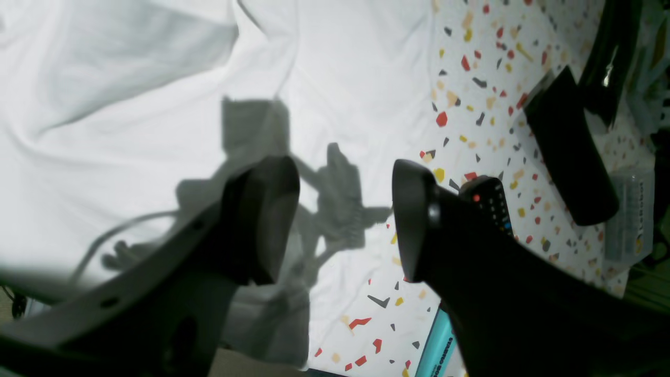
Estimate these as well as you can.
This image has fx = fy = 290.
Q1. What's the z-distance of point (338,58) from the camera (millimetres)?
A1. 223 millimetres

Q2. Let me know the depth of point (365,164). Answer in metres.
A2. 0.243 metres

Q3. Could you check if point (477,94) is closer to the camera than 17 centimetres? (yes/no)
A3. No

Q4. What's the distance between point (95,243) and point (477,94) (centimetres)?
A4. 33.9 centimetres

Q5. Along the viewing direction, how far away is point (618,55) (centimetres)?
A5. 37.0 centimetres

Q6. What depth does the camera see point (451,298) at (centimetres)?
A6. 7.8 centimetres

